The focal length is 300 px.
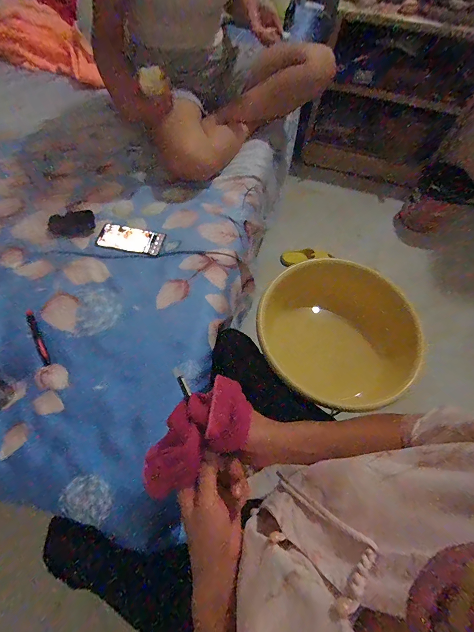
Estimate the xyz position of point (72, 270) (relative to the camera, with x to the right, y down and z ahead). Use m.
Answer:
(-0.385, -0.107, 0.710)

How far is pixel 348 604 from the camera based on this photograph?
22.2 centimetres

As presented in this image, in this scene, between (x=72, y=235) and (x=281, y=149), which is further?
(x=281, y=149)

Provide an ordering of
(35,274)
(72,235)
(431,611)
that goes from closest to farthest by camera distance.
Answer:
(431,611), (35,274), (72,235)

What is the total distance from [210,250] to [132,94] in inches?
20.37

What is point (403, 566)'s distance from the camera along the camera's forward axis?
0.221 meters

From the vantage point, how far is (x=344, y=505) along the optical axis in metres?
0.292

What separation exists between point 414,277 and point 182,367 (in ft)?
2.871

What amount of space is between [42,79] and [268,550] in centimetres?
157.1

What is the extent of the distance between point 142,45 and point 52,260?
66.2cm

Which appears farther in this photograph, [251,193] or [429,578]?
[251,193]

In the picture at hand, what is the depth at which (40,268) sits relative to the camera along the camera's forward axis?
709mm

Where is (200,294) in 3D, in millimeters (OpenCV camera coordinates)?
(-84, -49, 701)

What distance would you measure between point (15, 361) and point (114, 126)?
29.44 inches

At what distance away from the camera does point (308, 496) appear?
0.336 metres

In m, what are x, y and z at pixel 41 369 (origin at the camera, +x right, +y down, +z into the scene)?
(-0.374, 0.102, 0.581)

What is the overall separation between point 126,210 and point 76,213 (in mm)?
129

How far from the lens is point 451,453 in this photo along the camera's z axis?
0.823 feet

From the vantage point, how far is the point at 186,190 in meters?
0.851

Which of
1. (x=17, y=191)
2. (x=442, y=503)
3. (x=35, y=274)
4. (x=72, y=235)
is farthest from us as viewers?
(x=17, y=191)

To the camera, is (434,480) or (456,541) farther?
(434,480)

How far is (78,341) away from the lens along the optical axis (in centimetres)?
62.6

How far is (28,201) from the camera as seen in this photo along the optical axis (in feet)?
2.729
